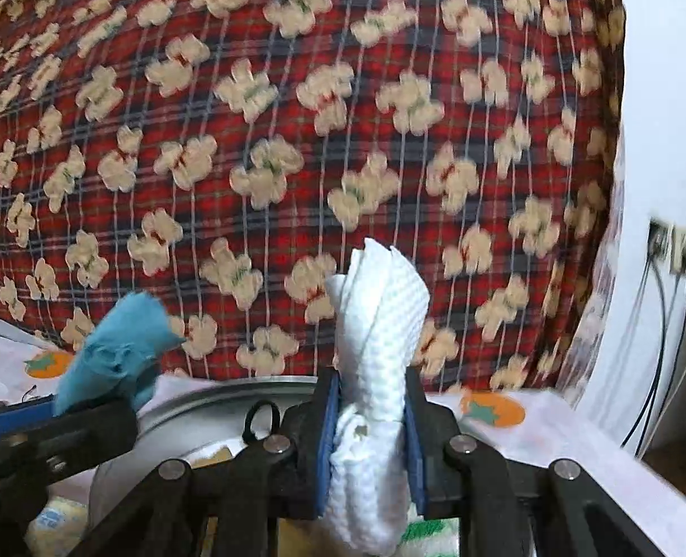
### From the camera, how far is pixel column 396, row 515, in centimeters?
8.8 cm

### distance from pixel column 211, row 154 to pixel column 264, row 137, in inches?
2.4 in

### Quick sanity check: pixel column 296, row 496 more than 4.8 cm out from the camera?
yes

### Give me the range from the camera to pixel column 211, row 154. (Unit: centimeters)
33.5 cm

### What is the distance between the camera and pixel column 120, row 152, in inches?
12.8 in

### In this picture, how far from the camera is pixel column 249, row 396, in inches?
11.2 in

